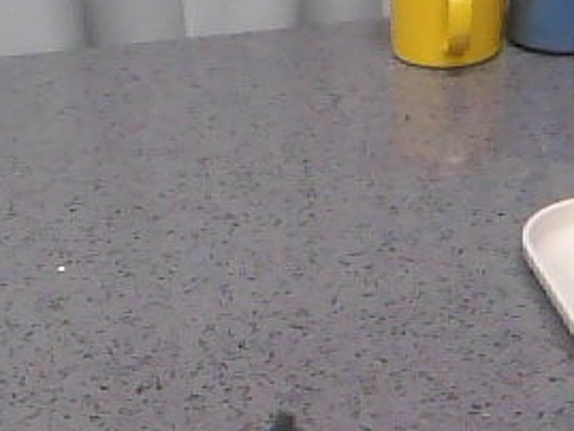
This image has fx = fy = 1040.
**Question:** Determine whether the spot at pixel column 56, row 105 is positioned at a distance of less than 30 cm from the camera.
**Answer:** no

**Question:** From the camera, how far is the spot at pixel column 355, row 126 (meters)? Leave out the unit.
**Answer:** 0.579

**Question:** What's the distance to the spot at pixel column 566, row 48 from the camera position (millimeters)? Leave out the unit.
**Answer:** 642

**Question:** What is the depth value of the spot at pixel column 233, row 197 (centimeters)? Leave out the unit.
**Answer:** 51.6

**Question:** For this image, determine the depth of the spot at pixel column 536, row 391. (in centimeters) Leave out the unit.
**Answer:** 37.2

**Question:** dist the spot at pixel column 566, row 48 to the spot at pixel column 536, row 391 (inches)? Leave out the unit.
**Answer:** 12.8

